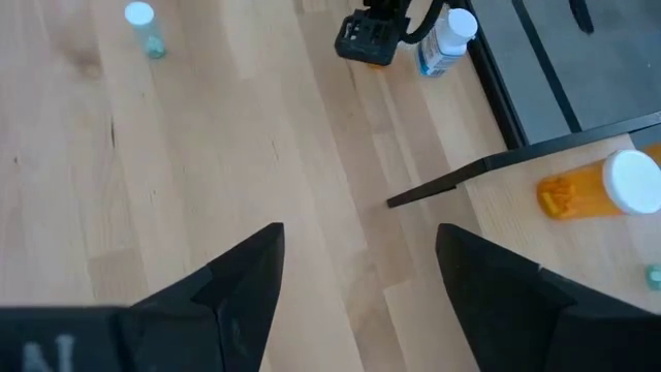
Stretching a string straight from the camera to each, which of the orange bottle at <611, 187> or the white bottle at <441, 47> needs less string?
The orange bottle

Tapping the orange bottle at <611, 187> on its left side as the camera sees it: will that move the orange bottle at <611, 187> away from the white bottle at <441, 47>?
Yes

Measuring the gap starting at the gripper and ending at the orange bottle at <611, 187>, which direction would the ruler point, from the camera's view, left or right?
Right

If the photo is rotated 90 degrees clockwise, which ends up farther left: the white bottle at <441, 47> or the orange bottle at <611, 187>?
The orange bottle

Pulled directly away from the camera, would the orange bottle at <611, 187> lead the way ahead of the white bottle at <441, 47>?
No

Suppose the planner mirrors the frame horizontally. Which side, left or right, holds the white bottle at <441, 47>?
Left

